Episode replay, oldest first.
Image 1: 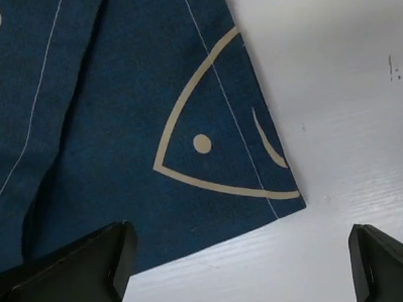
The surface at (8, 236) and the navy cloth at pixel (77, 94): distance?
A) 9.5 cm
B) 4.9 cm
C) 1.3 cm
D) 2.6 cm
A
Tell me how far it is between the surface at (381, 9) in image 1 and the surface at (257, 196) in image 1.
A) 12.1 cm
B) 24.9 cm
A
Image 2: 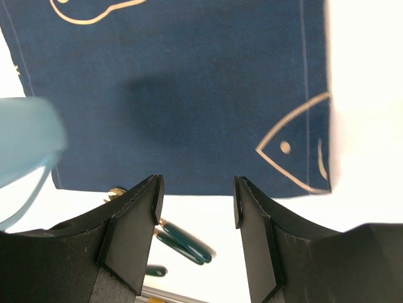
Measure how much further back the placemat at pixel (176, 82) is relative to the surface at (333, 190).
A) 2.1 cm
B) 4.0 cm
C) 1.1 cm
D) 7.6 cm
B
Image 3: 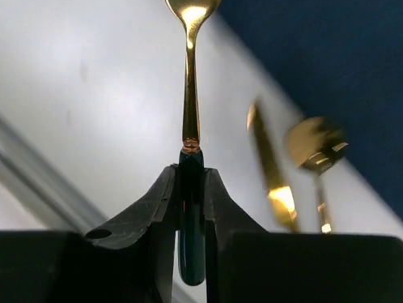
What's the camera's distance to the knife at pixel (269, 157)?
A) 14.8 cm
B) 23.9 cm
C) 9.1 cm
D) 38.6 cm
B
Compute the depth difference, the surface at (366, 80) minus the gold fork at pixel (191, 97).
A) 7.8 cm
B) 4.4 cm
A
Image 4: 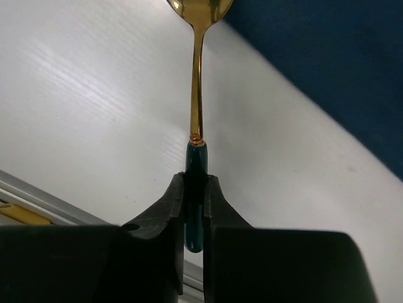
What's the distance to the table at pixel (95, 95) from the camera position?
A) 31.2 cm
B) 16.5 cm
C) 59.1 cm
B
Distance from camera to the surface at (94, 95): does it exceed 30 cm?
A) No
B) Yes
A
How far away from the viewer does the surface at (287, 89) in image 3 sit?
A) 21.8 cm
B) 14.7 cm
A
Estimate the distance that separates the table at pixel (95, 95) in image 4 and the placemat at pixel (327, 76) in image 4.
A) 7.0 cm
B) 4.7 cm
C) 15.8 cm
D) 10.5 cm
C
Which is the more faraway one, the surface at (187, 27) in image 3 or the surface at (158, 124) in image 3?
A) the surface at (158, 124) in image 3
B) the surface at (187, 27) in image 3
A
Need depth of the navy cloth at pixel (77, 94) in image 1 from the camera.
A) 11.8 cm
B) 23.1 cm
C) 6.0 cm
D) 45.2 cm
B
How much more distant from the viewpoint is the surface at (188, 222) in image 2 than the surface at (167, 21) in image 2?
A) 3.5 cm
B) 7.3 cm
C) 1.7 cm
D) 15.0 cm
B
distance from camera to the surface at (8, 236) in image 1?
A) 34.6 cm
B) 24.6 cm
B
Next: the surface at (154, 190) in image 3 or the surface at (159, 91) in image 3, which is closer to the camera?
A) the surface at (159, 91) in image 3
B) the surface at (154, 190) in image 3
B
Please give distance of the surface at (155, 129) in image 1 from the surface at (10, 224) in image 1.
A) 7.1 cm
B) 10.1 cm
B
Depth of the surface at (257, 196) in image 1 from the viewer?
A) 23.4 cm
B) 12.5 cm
A
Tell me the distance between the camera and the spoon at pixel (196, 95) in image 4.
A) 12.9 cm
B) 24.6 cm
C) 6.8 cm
A
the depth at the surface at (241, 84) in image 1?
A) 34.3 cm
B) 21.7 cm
B
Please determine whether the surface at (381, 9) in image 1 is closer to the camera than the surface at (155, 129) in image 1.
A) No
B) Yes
B
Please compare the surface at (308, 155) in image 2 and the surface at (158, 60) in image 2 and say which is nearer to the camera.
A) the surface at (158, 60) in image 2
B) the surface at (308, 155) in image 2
B
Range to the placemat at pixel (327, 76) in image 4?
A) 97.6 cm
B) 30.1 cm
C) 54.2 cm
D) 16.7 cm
D
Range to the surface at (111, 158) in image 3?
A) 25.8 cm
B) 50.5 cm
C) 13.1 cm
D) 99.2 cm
A
